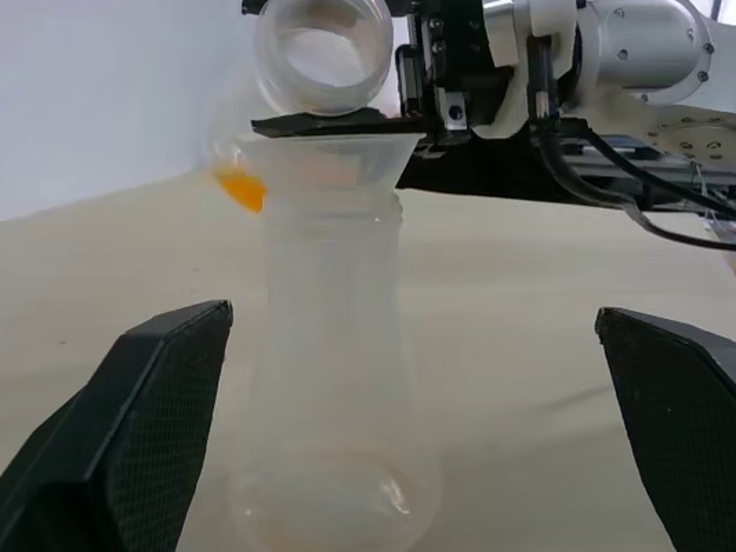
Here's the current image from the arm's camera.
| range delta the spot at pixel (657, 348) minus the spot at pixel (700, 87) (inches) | -6.1 |
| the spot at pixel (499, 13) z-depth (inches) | 7.2 |
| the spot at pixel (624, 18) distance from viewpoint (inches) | 8.6 |
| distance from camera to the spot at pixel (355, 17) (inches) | 7.5 |
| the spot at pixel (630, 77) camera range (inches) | 8.9 |
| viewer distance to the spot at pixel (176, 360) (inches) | 3.0 |
